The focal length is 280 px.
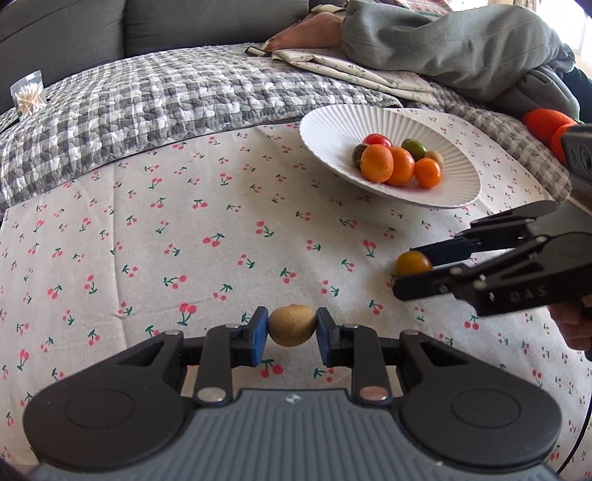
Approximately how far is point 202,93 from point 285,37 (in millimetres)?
335

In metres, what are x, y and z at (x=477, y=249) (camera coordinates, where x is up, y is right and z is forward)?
(-0.001, 0.148, 0.184)

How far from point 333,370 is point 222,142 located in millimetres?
282

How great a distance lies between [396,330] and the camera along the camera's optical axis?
0.180 meters

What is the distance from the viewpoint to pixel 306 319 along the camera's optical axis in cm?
14.0

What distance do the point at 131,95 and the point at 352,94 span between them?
34.1cm

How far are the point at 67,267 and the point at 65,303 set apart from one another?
0.128ft

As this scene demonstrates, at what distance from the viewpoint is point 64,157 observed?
24.2cm

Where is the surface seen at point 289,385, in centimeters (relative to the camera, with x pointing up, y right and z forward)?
(-8.4, -0.2, 15.4)

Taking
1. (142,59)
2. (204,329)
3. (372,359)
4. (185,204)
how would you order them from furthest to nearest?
1. (142,59)
2. (185,204)
3. (204,329)
4. (372,359)

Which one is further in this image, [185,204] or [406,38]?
[406,38]

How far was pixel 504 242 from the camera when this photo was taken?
6.73 inches

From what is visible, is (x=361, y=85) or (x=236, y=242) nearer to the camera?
(x=236, y=242)

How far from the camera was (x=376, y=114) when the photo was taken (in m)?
0.341

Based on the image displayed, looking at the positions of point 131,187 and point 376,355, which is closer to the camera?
point 376,355

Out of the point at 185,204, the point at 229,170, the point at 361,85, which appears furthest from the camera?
the point at 361,85

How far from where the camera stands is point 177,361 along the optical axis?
0.264ft

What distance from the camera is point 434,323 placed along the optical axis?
0.606ft

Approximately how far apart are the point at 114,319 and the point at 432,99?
61.6 centimetres

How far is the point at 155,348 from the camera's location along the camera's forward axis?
82mm

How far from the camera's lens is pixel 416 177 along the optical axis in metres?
0.269

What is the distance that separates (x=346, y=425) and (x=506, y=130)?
60.8cm

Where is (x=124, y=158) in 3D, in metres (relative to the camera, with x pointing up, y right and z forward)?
(0.111, -0.207, 0.282)
